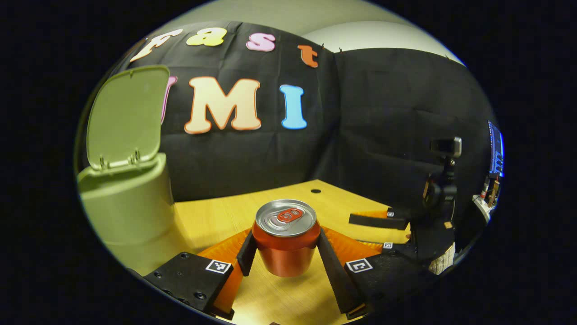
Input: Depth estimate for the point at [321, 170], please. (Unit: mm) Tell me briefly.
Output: Close to 954 mm.
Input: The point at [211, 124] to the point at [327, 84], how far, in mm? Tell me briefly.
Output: approx 813 mm
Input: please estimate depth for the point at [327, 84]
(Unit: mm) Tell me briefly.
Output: Roughly 834 mm.
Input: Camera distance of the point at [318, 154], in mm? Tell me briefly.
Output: The point at [318, 154] sits about 903 mm away.
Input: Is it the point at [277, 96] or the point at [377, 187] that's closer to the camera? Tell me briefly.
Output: The point at [277, 96].
